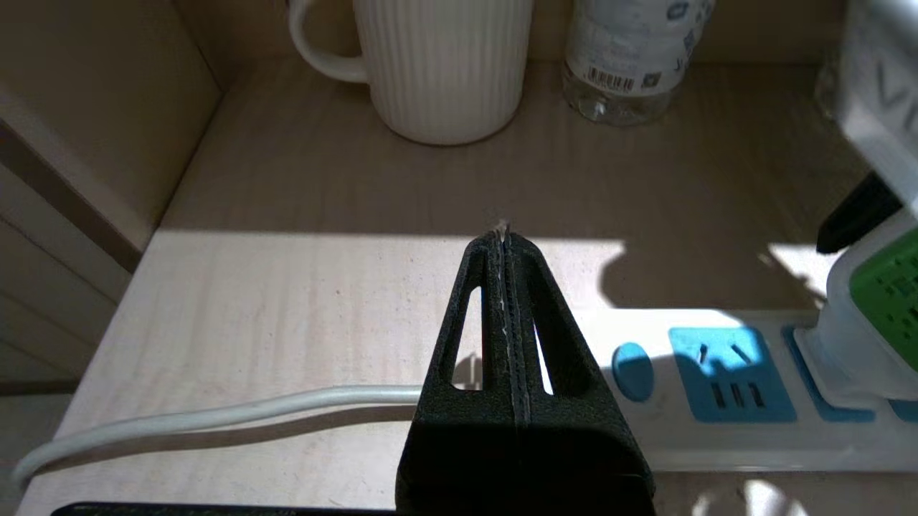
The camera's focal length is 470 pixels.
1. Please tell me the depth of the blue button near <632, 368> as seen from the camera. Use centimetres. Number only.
19.0
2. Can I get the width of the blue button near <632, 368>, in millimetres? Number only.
16
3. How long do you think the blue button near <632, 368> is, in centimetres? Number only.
2.5
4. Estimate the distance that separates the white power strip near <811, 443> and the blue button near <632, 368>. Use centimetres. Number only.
6.8
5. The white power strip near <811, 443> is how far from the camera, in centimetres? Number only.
17.3
